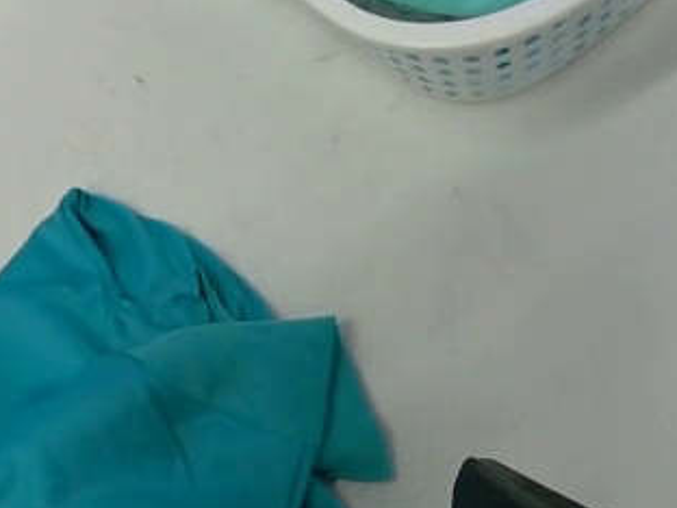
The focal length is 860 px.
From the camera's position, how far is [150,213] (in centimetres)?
44.1

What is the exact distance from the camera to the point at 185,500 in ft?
1.171

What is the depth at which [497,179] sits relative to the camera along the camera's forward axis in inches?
15.76

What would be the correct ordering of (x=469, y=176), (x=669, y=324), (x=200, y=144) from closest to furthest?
(x=669, y=324)
(x=469, y=176)
(x=200, y=144)

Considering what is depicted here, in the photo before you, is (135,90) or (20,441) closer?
(20,441)

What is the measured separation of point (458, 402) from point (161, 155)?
0.203 meters

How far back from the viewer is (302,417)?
36.1cm

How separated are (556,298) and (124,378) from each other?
0.609 ft

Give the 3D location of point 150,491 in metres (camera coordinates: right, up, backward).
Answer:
(-0.081, -0.103, -0.358)

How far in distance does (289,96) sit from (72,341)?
16.6cm

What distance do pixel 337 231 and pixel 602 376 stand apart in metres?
0.132

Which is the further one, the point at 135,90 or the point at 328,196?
the point at 135,90

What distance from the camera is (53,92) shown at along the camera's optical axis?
490 millimetres

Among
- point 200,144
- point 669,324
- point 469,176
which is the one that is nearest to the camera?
point 669,324

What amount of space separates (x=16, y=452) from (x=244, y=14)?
0.851ft

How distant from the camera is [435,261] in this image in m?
0.393

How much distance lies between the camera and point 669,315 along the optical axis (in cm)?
36.1

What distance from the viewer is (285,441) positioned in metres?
0.360

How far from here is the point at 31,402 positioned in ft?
1.337

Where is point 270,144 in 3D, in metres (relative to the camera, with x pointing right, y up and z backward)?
(-0.035, 0.054, -0.438)

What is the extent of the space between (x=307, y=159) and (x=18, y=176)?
6.73 inches

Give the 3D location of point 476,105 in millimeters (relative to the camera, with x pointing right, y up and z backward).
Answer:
(61, 67, -417)

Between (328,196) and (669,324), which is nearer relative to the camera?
(669,324)
